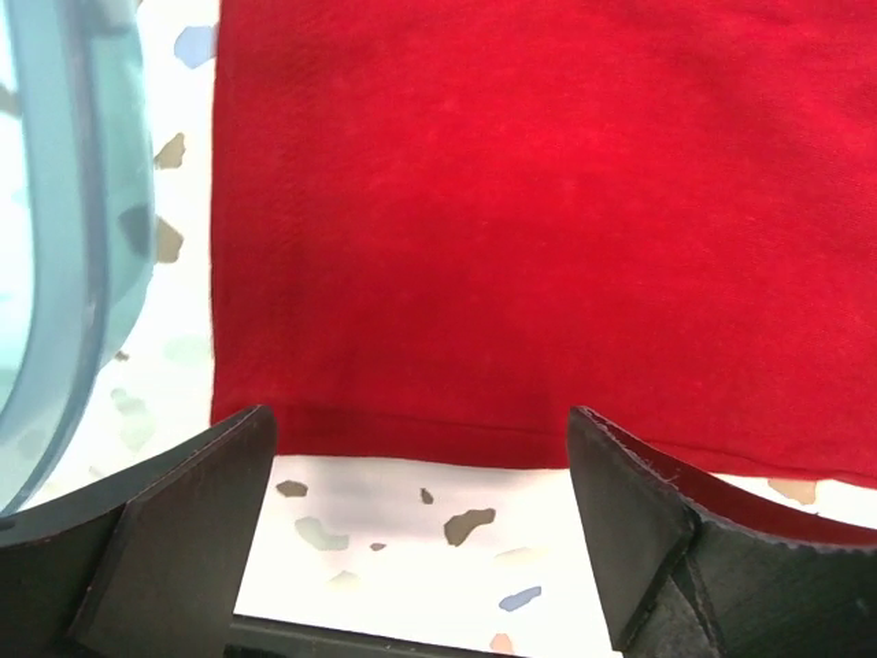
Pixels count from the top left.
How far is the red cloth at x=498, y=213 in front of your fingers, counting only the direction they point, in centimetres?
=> 5.4 cm in the pointing direction.
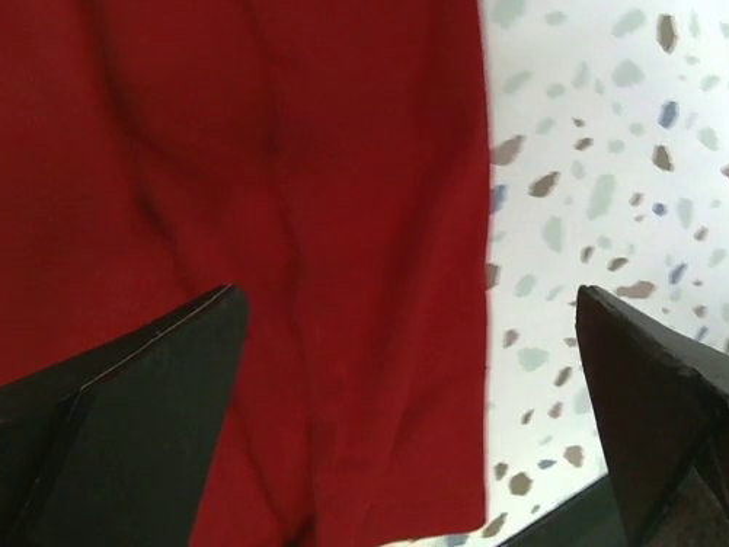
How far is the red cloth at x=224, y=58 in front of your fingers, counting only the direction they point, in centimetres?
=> 11.2 cm in the pointing direction.
